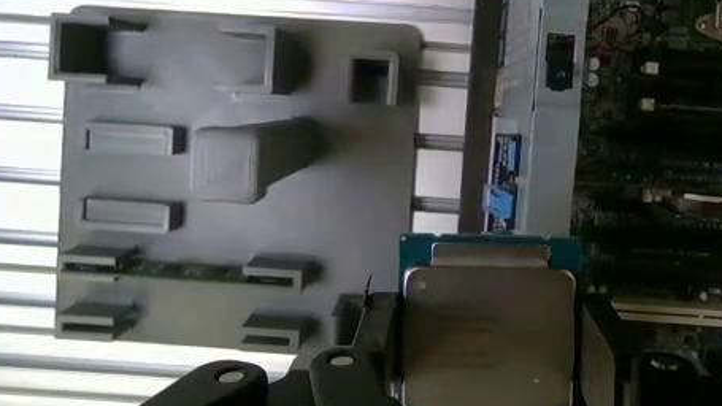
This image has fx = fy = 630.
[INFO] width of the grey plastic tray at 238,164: 21.7 centimeters
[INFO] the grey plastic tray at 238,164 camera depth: 24.8 centimeters
